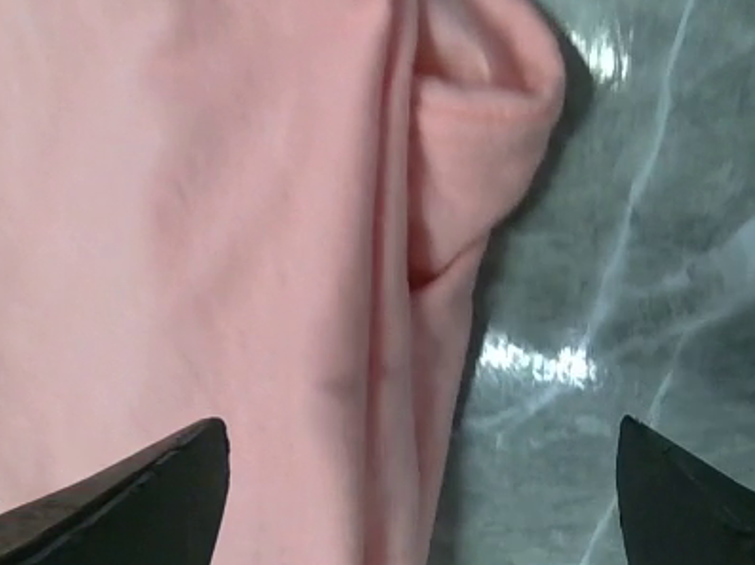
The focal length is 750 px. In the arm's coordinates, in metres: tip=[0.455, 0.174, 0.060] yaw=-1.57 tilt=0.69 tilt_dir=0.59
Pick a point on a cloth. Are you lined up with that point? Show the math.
Cloth: at (174, 160)
Where the gripper would land if lowered vertically: (496, 372)
Gap right in the image ~ -0.078 m
Gap up in the image ~ 0.051 m
Image right, in the arm's axes = (cos(yaw), sin(yaw)) = (cos(-1.57), sin(-1.57)) = (0.001, -1.000)
Image up, in the arm's axes = (-sin(yaw), cos(yaw)) = (1.000, 0.001)
Move = gap right * image right + gap up * image up = -0.078 * (0.001, -1.000) + 0.051 * (1.000, 0.001) = (0.051, 0.078) m
New position = tip + move = (0.455, 0.174) + (0.051, 0.078) = (0.506, 0.252) m
Length of the move = sqrt(0.051**2 + 0.078**2) = 0.093 m
Lined up (within 0.02 m)? 0.093 >= 0.02, so no
